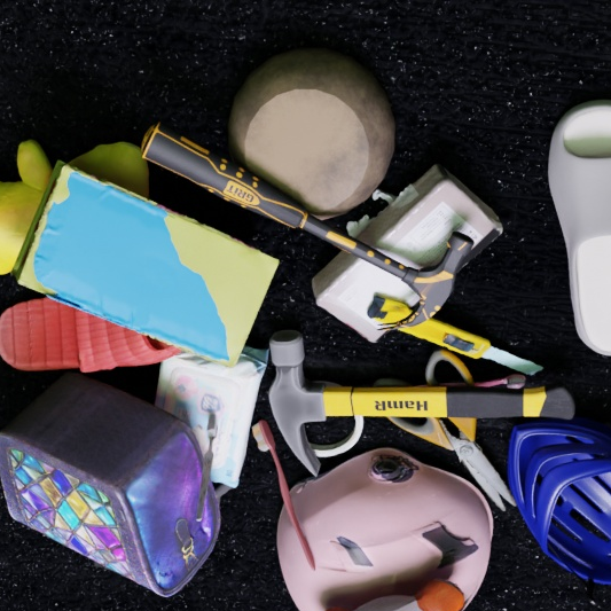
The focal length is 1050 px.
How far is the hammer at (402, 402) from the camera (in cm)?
112.3
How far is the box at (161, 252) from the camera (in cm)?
99.1
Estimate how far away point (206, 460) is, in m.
1.034
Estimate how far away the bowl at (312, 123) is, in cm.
99.5
